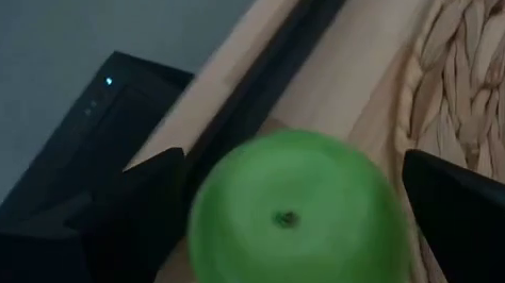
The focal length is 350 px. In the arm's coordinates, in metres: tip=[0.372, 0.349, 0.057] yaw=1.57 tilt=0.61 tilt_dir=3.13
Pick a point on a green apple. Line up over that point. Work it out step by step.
Green apple: at (299, 231)
Going straight down, the gripper lands at: (302, 168)
Error right in the image: about -0.003 m
Error up in the image: about -0.017 m
Image right, in the arm's axes = (cos(yaw), sin(yaw)) = (cos(1.57), sin(1.57)) = (0.001, 1.000)
Image up, in the arm's axes = (-sin(yaw), cos(yaw)) = (-1.000, 0.001)
Move = error right * image right + error up * image up = -0.003 * (0.001, 1.000) + (-0.017) * (-1.000, 0.001) = (0.017, -0.003) m
New position = tip + move = (0.372, 0.349) + (0.017, -0.003) = (0.389, 0.346) m
Distance to move = sqrt(0.017^2 + (-0.003)^2) = 0.017 m
Already lined up (within 0.02 m)? 0.017 < 0.02, so yes
